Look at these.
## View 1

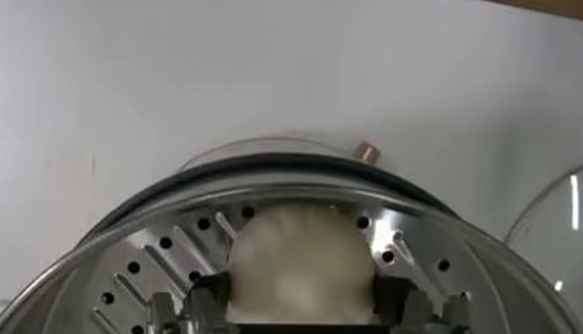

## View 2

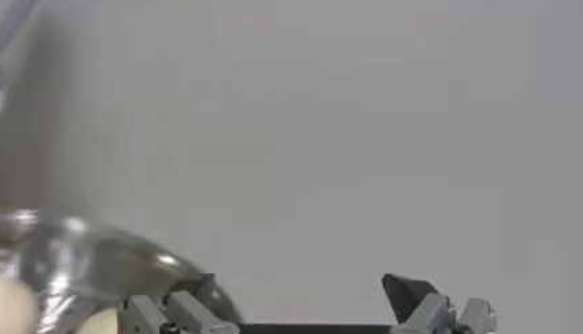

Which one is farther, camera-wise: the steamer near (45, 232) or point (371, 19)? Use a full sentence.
Between the steamer near (45, 232) and point (371, 19), the greater distance from the camera belongs to point (371, 19).
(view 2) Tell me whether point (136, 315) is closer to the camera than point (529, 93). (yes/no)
yes
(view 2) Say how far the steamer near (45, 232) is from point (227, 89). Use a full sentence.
Point (227, 89) lies at a distance from the steamer near (45, 232) of about 15.1 inches.
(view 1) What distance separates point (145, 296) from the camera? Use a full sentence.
Measured from the camera, point (145, 296) is 9.5 inches away.
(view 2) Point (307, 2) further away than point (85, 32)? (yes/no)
no
